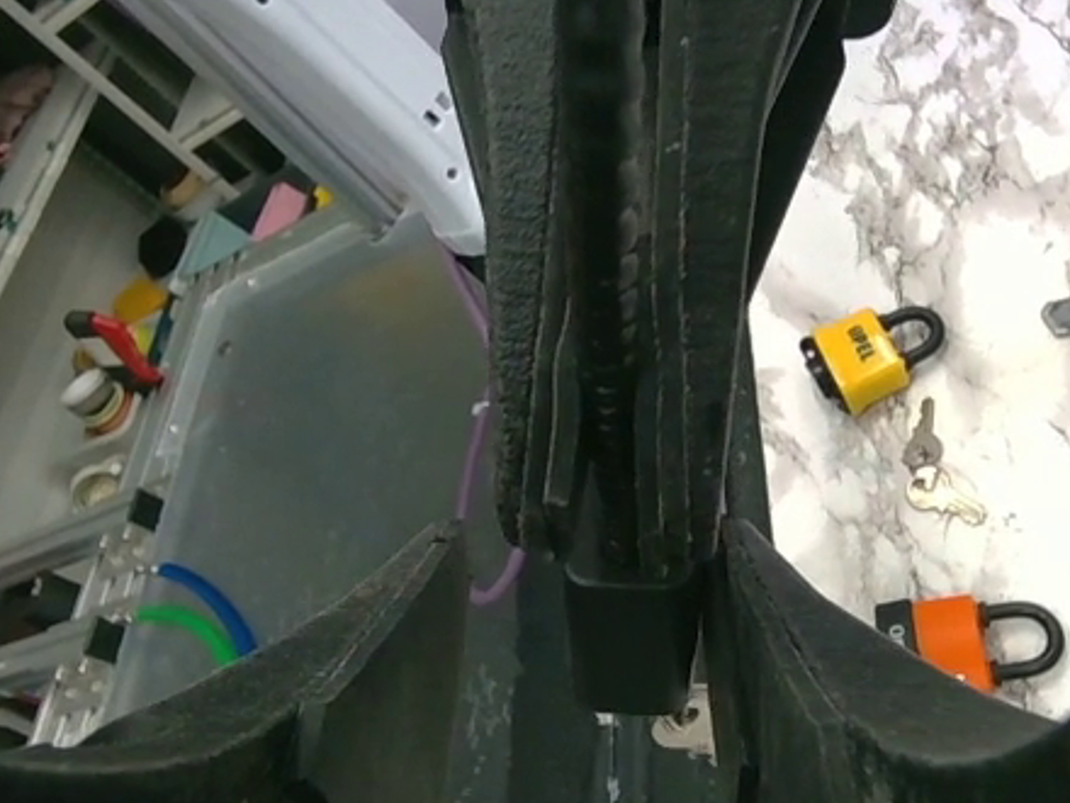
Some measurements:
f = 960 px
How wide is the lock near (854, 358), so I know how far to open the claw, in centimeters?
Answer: 4.5 cm
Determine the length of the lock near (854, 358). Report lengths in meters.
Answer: 0.071 m
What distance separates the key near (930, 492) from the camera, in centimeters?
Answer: 45.3 cm
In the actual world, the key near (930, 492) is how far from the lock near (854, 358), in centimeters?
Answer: 7.7 cm
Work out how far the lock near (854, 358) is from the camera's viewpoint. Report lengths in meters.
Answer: 0.482 m
